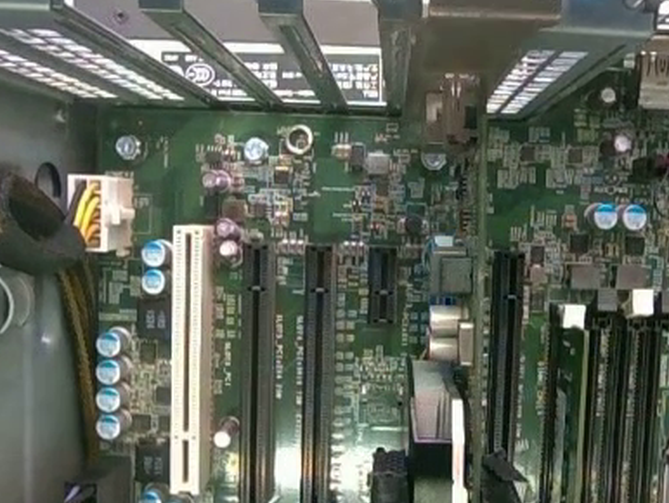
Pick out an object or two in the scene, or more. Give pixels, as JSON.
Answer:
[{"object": "gpu", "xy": [435, 446]}]

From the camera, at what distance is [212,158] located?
0.754ft

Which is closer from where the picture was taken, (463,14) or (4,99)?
(463,14)

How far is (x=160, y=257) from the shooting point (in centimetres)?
22.7

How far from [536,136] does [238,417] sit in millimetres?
136

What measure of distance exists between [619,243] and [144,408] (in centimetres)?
16.7

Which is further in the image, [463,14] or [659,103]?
[659,103]

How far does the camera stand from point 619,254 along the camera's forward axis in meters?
0.22

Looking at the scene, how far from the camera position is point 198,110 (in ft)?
0.76

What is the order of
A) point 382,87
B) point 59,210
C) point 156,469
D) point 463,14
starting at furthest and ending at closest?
point 156,469
point 59,210
point 382,87
point 463,14

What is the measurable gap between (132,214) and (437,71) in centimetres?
12.1

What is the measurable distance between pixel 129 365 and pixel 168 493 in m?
0.04

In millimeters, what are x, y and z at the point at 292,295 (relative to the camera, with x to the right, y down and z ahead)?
(-14, 15, 229)

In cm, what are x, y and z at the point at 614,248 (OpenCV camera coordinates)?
(9.3, -0.1, 21.8)

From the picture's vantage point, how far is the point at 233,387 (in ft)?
0.76

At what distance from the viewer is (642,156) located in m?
0.21

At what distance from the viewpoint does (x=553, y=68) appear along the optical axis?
14.1 cm

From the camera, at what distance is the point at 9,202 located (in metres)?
0.18
